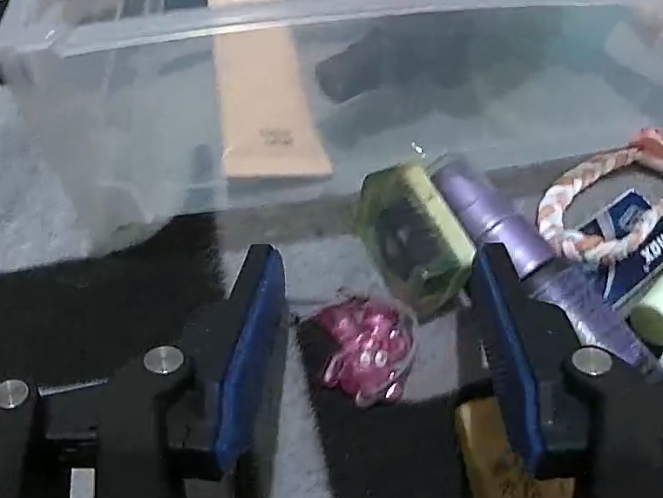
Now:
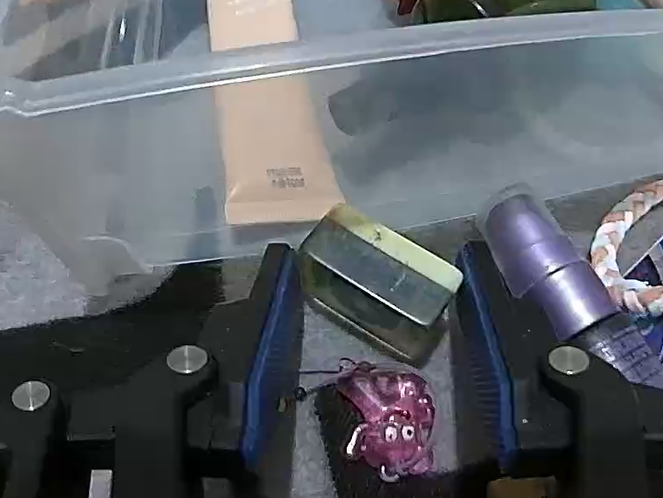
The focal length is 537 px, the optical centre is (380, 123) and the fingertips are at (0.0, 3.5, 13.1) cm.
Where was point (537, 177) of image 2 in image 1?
[496, 148]
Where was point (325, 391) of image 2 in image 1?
[306, 324]
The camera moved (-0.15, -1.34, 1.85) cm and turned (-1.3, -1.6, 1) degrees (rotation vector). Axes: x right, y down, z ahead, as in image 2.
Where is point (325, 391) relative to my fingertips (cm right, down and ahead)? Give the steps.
Match in image 1: (306, 324)
Lens distortion: too large to triangulate
Depth by eye ≈ 11.5 cm
Right of the camera ≈ -1.3 cm
Down from the camera ≈ 6.3 cm
From the fingertips = (right, down, depth) - fingertips = (-1.3, 6.3, 11.5) - (0.0, 3.5, 13.1) = (-1.3, 2.8, -1.6) cm
Between the fingers? no
